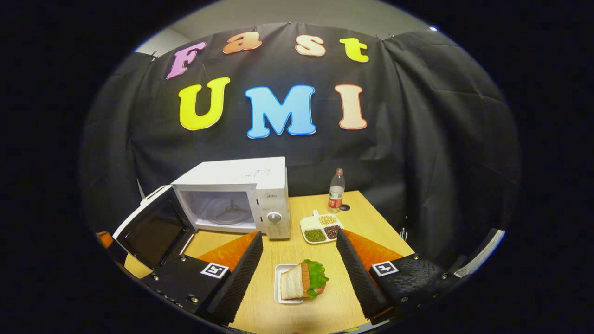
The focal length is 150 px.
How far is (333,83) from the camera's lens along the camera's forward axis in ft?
2.113

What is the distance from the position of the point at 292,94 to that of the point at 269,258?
79.0 cm

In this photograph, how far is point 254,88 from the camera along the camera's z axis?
0.598 meters

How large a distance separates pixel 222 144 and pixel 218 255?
69.1 centimetres

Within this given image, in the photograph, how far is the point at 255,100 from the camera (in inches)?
24.45

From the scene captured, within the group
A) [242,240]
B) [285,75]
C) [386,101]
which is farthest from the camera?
[386,101]

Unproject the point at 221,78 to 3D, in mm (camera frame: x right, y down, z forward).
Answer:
(-387, -523, 529)

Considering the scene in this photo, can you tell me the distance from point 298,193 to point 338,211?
260 millimetres

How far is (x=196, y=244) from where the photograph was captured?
1.365 ft

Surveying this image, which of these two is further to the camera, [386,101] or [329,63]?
[386,101]

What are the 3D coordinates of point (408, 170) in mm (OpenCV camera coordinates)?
(679, 0, 723)

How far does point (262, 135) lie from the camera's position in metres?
0.689

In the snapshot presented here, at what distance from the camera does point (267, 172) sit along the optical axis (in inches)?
19.81

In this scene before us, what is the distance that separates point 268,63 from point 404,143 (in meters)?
0.929

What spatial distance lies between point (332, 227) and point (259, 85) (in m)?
0.788

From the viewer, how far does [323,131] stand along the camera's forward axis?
0.725 metres

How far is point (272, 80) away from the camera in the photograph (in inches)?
23.46

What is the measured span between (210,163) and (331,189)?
0.588m

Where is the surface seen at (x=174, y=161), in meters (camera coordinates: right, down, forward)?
(-0.696, -0.054, 0.613)

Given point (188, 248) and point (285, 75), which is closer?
point (188, 248)

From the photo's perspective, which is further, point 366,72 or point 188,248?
point 366,72

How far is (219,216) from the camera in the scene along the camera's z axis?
51.4 cm

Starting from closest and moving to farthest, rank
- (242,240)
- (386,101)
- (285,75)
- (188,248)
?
(242,240)
(188,248)
(285,75)
(386,101)
